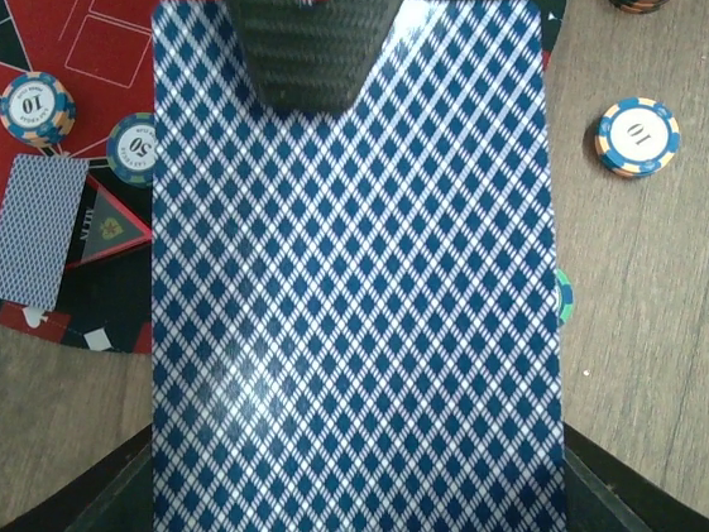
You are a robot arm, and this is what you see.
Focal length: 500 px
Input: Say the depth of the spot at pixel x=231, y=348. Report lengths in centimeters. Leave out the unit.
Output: 7.4
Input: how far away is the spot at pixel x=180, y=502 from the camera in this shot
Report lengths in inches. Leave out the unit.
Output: 2.8
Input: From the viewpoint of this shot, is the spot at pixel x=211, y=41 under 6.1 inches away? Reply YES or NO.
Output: YES
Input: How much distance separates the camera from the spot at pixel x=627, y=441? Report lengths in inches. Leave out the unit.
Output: 9.8
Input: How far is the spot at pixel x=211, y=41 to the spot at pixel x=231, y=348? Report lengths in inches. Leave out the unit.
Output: 1.9
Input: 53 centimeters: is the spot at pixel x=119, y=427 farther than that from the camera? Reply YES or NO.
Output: NO
